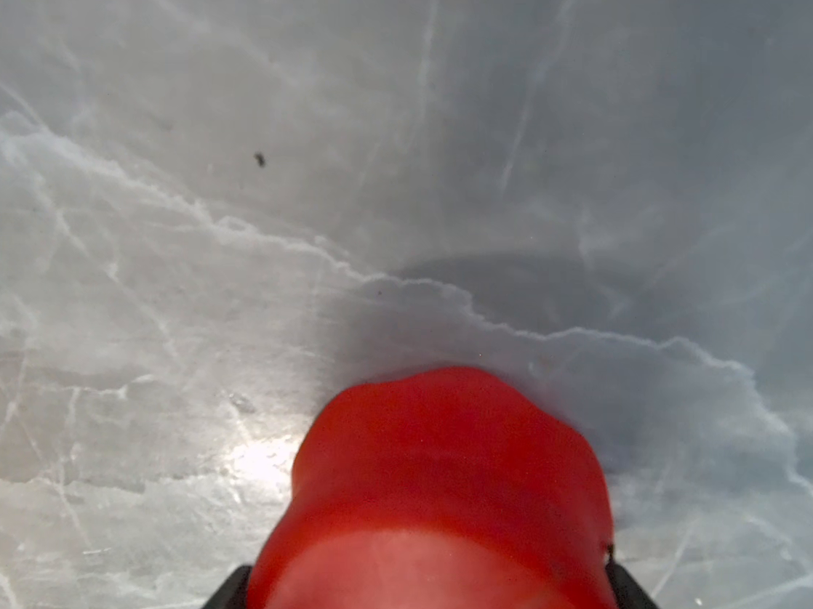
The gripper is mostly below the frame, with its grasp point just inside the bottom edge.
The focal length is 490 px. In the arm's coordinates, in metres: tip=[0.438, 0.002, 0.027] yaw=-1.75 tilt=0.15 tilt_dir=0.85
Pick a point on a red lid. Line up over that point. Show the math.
Red lid: at (449, 566)
Where the gripper would land: (432, 592)
Offset right in the image ≈ 0.004 m
Offset up in the image ≈ 0.023 m
Image right, in the arm's axes = (cos(yaw), sin(yaw)) = (cos(-1.75), sin(-1.75)) = (-0.178, -0.984)
Image up, in the arm's axes = (-sin(yaw), cos(yaw)) = (0.984, -0.178)
Move = offset right × image right + offset up × image up = 0.004 × (-0.178, -0.984) + 0.023 × (0.984, -0.178) = (0.022, -0.008) m
Goal = tip + move = (0.438, 0.002) + (0.022, -0.008) = (0.460, -0.006) m
Distance to move = √(0.022² + (-0.008)²) = 0.023 m
Lined up already (within 0.02 m)? 0.023 ≥ 0.02, so no
